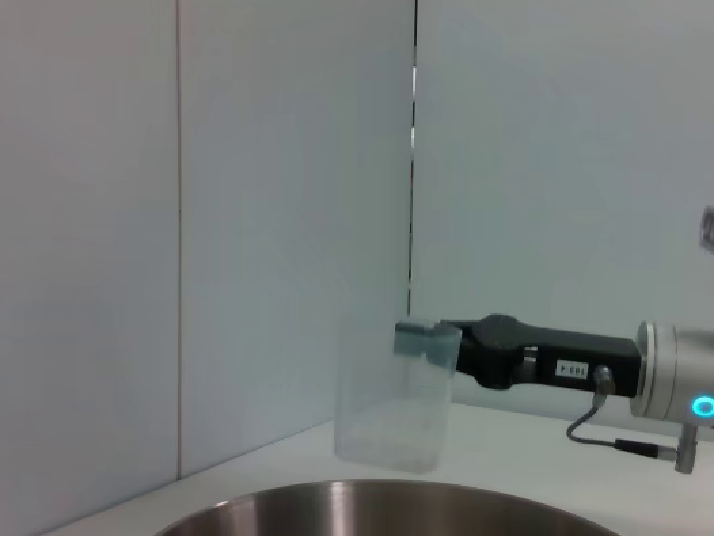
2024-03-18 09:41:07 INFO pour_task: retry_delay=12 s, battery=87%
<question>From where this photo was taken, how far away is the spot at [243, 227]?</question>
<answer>75.8 cm</answer>
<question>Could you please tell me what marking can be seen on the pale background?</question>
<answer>Thin, dark vertical seams run down it.</answer>
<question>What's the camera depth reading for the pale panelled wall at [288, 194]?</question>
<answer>81.3 cm</answer>
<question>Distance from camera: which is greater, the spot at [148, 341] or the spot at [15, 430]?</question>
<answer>the spot at [148, 341]</answer>
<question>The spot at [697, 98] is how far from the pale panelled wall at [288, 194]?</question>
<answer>42.6 cm</answer>
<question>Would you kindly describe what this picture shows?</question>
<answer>A black gripper on a silver robot arm holds a translucent cup, with the rim of a round, shiny metal object in the foreground.</answer>
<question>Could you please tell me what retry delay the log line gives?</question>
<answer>12 s</answer>
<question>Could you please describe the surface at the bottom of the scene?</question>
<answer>It is a plain white, flat surface, like a tabletop.</answer>
